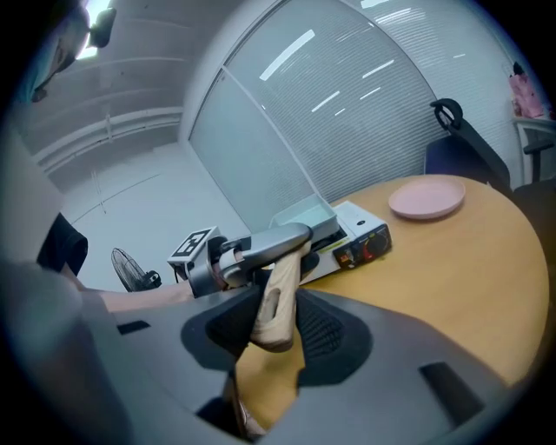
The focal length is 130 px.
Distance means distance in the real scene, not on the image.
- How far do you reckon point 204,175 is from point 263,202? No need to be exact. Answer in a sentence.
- The distance from point 204,175 to point 263,202 is 1.0 metres.
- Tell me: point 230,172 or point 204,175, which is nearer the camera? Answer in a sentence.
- Of the two, point 230,172 and point 204,175, the one nearest the camera is point 230,172.
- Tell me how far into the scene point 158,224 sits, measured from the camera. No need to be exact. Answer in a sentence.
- Relative to the camera, point 158,224 sits at a depth of 1.2 metres.
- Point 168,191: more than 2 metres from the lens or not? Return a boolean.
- false
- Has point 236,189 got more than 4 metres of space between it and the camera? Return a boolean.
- false
